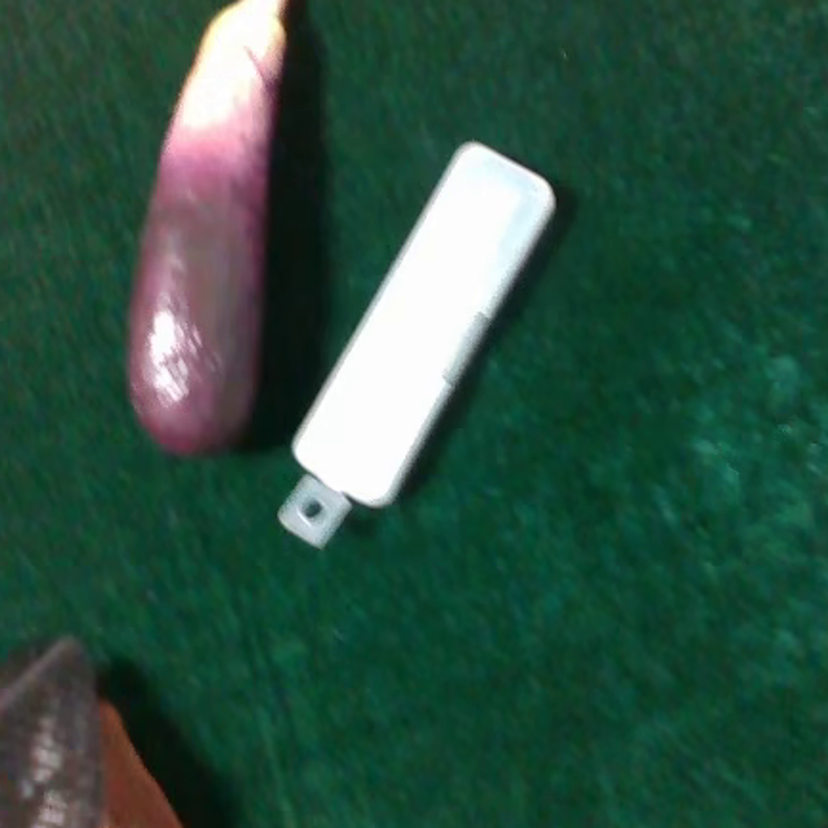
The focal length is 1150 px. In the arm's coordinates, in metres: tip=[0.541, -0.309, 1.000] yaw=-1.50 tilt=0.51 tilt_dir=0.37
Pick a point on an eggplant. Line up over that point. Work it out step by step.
Eggplant: pixel (197, 280)
Where the gripper would land: (639, 588)
Gap right in the image ≈ -0.141 m
Gap up in the image ≈ 0.103 m
Image right, in the arm's axes = (cos(yaw), sin(yaw)) = (cos(-1.50), sin(-1.50)) = (0.071, -0.997)
Image up, in the arm's axes = (-sin(yaw), cos(yaw)) = (0.997, 0.071)
Move = gap right × image right + gap up × image up = -0.141 × (0.071, -0.997) + 0.103 × (0.997, 0.071) = (0.093, 0.148) m
New position = tip + move = (0.541, -0.309) + (0.093, 0.148) = (0.634, -0.161) m
Distance to move = √(0.093² + 0.148²) = 0.175 m
Already lined up (within 0.02 m)? 0.175 ≥ 0.02, so no
